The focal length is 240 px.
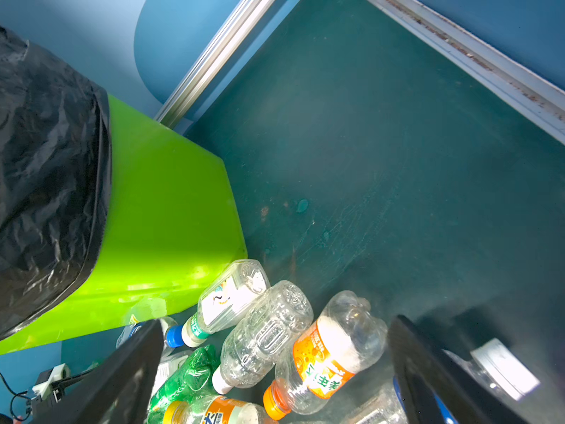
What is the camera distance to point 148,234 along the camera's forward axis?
247 mm

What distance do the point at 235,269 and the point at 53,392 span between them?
1.352 feet

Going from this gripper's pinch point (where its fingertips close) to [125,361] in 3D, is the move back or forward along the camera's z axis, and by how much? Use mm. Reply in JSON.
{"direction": "back", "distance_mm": 27}

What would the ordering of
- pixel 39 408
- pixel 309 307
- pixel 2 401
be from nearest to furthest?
pixel 309 307 → pixel 39 408 → pixel 2 401

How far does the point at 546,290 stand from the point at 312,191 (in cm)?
23.2

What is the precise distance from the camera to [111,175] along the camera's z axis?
0.750 ft

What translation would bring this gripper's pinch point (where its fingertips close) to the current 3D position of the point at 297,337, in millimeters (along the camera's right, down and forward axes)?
(23, 86, 180)

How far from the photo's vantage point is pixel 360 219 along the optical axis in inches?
11.87

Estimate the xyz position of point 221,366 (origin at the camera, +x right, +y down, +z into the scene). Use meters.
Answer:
(-0.079, 0.181, 0.309)

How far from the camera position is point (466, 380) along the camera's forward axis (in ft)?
0.233

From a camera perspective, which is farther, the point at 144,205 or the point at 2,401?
the point at 2,401

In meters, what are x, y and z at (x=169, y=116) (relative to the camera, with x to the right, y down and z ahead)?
(-0.219, -0.173, 0.433)

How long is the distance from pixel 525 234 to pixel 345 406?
0.778 feet

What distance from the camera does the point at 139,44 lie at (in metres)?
0.372

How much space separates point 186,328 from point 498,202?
0.412 m

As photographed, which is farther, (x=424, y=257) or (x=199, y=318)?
(x=199, y=318)

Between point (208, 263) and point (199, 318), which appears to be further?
point (199, 318)

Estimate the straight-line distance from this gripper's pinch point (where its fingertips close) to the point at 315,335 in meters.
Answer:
0.176

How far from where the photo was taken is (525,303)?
220mm

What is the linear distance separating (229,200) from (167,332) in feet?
0.758

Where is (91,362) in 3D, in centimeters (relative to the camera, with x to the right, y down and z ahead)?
(-48.7, 35.6, 59.8)

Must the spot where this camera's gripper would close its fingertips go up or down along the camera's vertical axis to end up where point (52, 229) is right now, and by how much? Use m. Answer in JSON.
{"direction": "up", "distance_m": 0.031}

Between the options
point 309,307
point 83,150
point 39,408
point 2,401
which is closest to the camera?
point 83,150

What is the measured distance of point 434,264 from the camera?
0.257 meters

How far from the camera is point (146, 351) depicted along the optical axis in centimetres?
8.2

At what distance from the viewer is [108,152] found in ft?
0.779
